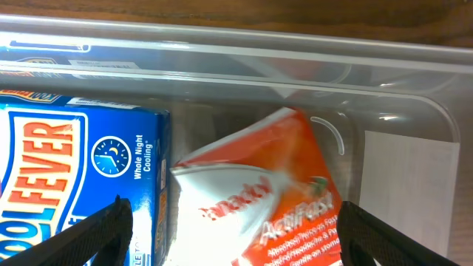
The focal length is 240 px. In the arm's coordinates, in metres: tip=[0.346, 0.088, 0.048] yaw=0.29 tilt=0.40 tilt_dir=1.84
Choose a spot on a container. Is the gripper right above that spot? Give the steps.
Container: pixel (414, 159)
Going straight down, the gripper lands at: (233, 198)
Offset right in the image ≈ 0.116 m
Offset up in the image ≈ 0.015 m
Image right, in the arm's axes = (cos(yaw), sin(yaw)) = (cos(0.29), sin(0.29)) = (0.958, 0.286)
Image up, in the arm's axes = (-sin(yaw), cos(yaw)) = (-0.286, 0.958)
Move = offset right · image right + offset up · image up = 0.116 · (0.958, 0.286) + 0.015 · (-0.286, 0.958) = (0.107, 0.048) m
Goal = tip + move = (0.346, 0.088) + (0.107, 0.048) = (0.453, 0.136) m
Distance to move = √(0.107² + 0.048²) = 0.117 m
Lined up (within 0.02 m)? 0.117 ≥ 0.02, so no
